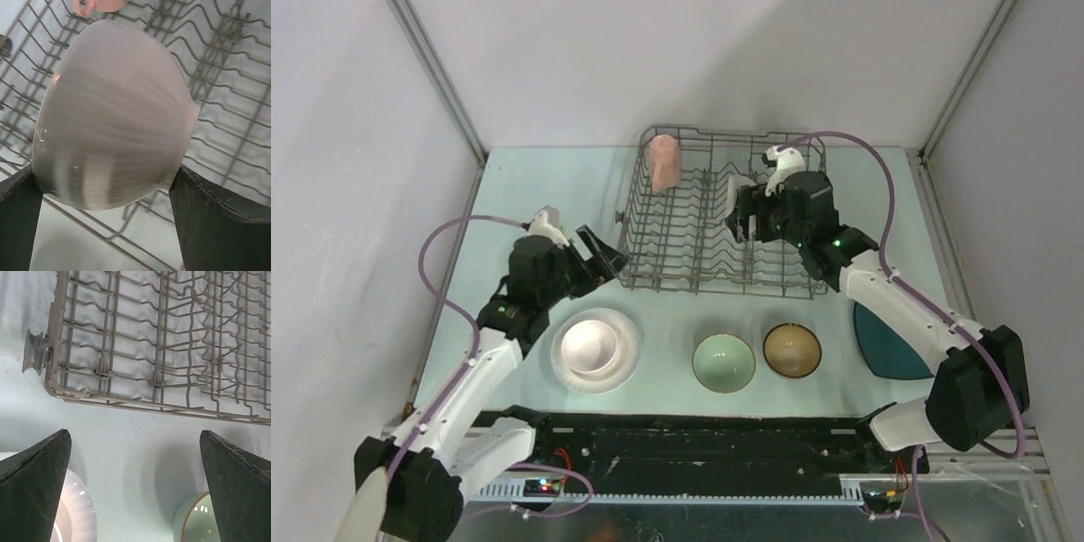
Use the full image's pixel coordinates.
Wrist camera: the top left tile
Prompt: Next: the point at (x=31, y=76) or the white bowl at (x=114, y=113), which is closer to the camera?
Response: the white bowl at (x=114, y=113)

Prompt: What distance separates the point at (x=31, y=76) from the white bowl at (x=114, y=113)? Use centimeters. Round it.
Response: approximately 37 centimeters

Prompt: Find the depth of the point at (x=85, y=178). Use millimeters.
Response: approximately 112 millimeters

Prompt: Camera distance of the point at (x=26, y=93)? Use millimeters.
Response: approximately 404 millimeters

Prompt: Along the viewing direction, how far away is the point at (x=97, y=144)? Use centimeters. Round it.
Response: approximately 11 centimeters

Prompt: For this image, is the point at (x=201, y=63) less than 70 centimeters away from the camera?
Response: yes

